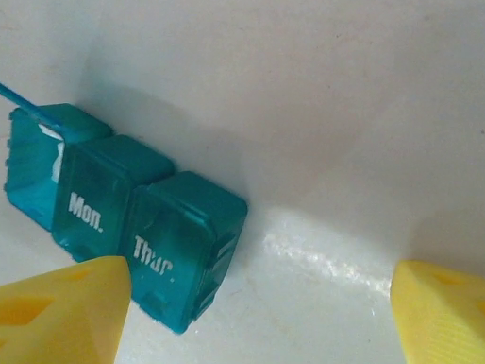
[request] What left-right shift would put the TCP in line with the containers near (122, 209)? In centimetres, please.
[reply] left: 3.9
[request] The containers near (122, 209) — depth? In centimetres, please.
[reply] 10.5
